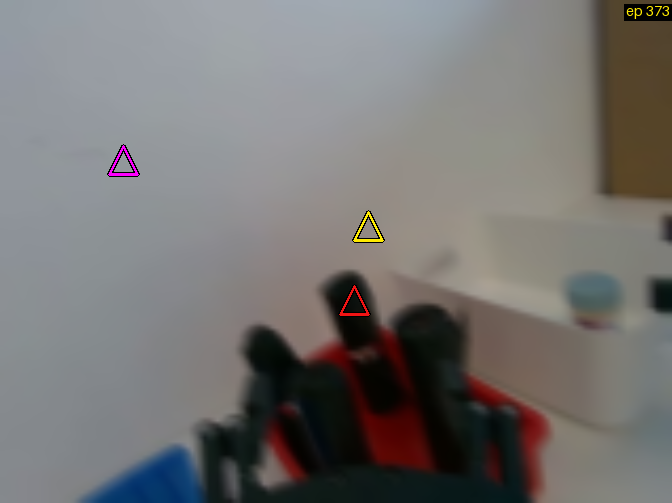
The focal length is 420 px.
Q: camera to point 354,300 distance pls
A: From the viewpoint of this photo, point 354,300 is 39.2 cm away.
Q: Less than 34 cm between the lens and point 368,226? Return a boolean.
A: False
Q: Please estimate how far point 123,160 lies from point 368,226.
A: Point 123,160 and point 368,226 are 31.7 cm apart.
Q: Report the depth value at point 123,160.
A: The estimated depth of point 123,160 from the camera is 43.0 cm.
